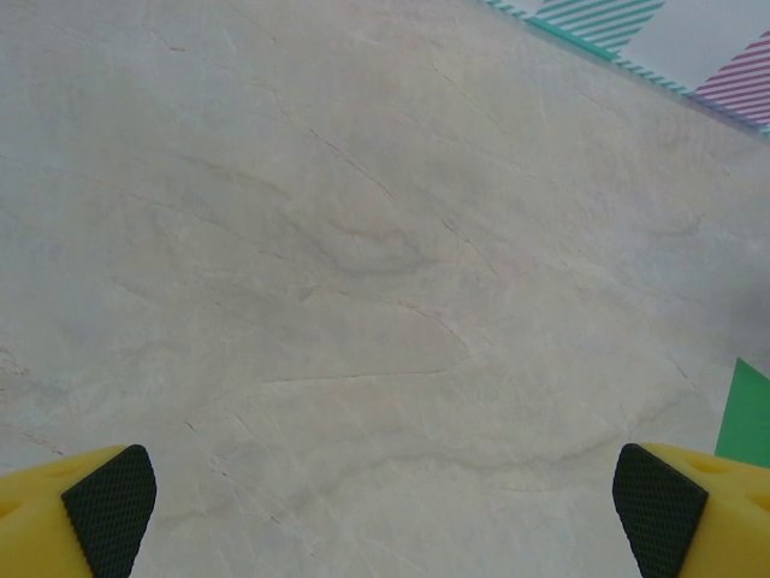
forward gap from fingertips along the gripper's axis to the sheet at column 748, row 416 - 185 mm
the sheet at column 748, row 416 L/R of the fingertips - Right
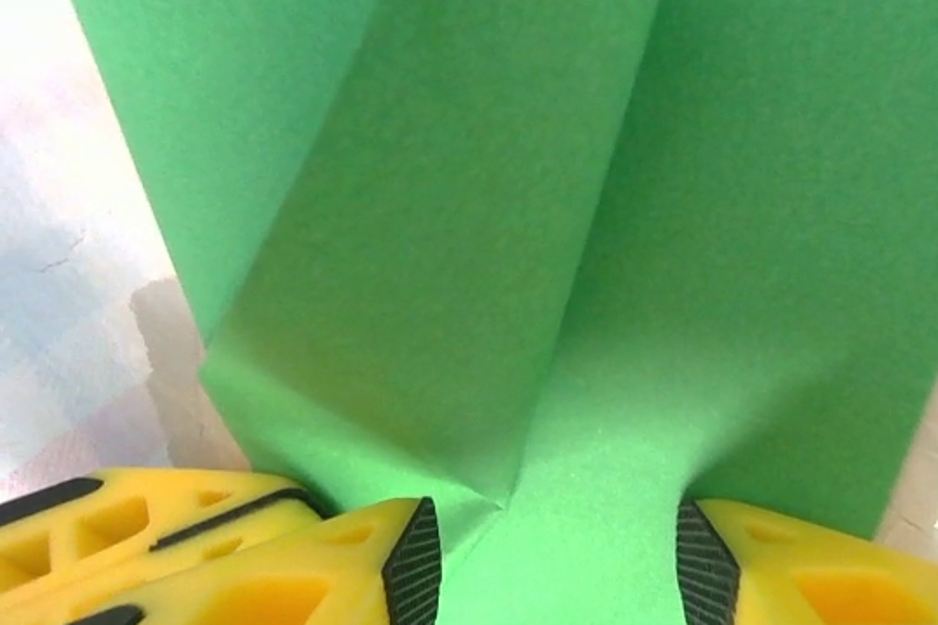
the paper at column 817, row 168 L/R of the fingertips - Right
